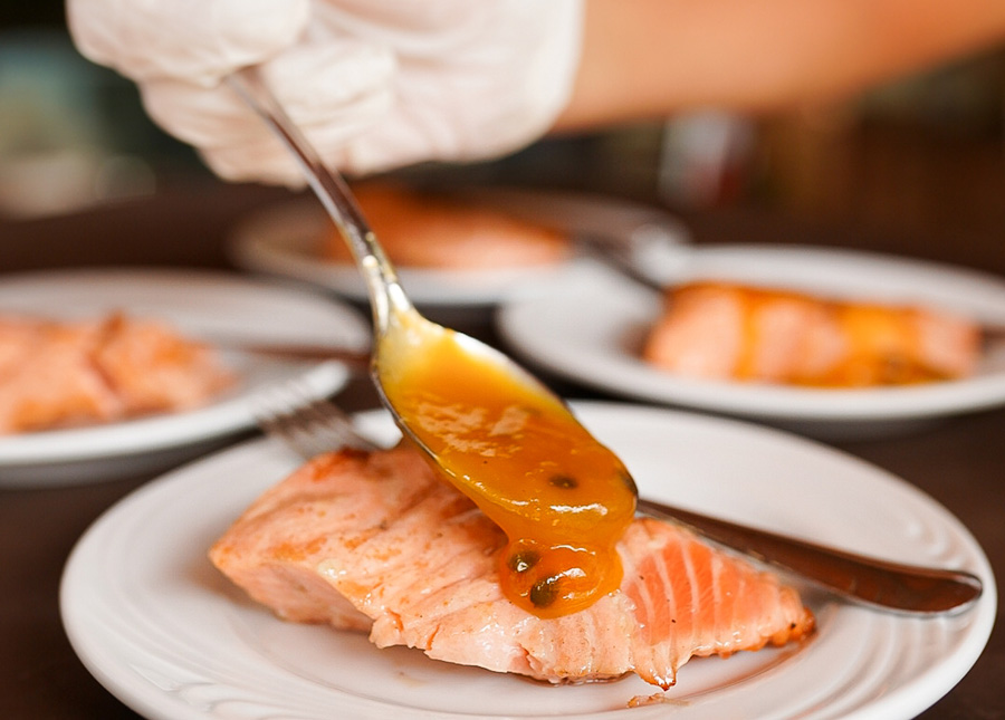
| distant one of the salmon piece in background at 806,338, the grilled salmon fillet at 456,592 | the salmon piece in background |
| dist the silver fork at 755,543 to the salmon piece in background at 806,338 | 218 mm |
| lens-to-silver fork at 755,543 distance | 490 mm |
| the grilled salmon fillet at 456,592 major axis length | 166 mm |
| length of the salmon piece in background at 806,338 | 136 mm |
| length estimate for the silver fork at 755,543 | 213 mm |
